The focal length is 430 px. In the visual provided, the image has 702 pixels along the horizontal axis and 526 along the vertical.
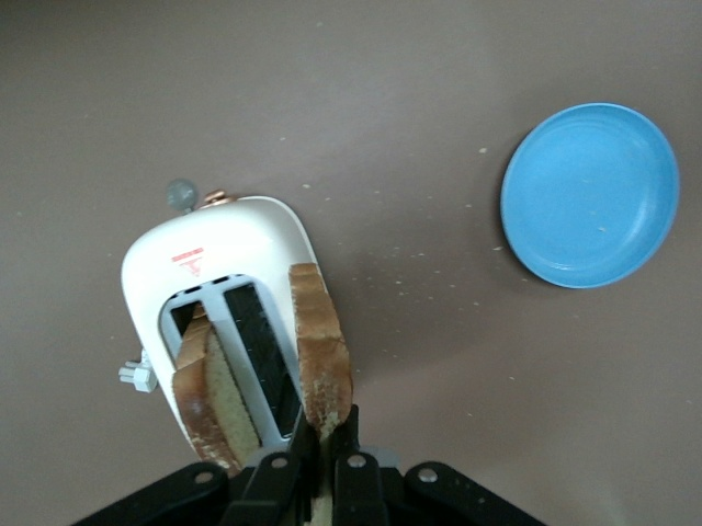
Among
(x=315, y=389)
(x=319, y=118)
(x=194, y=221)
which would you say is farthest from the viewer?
(x=319, y=118)

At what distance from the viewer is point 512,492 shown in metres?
0.546

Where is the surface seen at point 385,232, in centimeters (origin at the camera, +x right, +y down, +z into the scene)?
(3.4, -3.9, 47.2)

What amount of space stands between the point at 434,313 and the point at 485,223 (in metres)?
0.118

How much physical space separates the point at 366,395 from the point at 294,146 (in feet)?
0.974

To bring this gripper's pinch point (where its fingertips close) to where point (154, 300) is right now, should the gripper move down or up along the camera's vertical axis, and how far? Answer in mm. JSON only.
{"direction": "up", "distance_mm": 39}

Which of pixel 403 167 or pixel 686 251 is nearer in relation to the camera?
pixel 403 167

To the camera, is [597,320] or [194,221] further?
[597,320]

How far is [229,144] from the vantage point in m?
0.442

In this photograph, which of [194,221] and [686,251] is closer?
[194,221]

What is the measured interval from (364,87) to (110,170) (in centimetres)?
27.8

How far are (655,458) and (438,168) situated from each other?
0.477 m

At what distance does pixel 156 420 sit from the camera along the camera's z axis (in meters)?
0.494

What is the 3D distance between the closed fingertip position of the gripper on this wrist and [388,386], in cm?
35.5

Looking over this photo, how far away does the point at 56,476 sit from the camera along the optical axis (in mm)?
498

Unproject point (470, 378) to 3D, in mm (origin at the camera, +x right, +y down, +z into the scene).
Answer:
(139, 134, 512)

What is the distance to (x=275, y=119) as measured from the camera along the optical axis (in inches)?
17.36

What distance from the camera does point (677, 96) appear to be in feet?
1.531

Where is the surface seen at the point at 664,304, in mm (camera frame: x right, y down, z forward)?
(376, 44, 512)

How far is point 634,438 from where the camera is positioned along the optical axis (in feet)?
1.783

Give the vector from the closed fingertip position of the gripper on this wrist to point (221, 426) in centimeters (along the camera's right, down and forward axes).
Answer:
(-7.2, 3.6, 9.7)

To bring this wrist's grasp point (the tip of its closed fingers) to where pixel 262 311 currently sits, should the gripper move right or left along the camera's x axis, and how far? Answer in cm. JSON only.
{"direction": "left", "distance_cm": 6.1}

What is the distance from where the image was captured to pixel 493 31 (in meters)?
0.440

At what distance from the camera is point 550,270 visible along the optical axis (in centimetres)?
48.0

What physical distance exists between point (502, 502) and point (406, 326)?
396 millimetres

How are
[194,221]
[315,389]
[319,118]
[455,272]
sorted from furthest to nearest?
[455,272]
[319,118]
[194,221]
[315,389]

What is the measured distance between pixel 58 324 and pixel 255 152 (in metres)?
0.288
